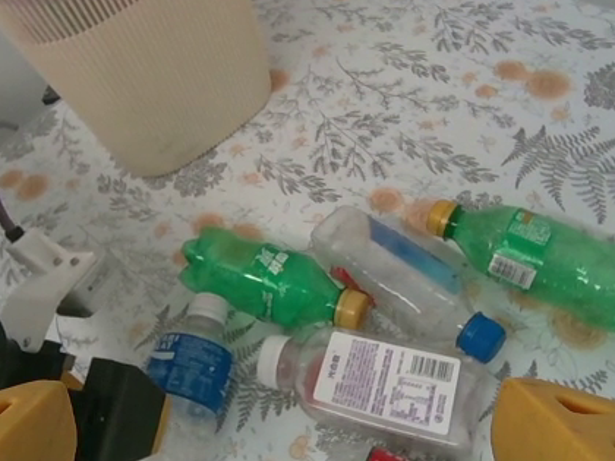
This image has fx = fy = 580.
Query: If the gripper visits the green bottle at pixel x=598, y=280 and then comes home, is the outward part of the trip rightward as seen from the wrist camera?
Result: yes
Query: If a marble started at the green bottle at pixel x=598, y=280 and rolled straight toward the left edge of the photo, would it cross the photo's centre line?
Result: yes
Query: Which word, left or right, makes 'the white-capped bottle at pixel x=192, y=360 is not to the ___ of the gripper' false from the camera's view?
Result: left
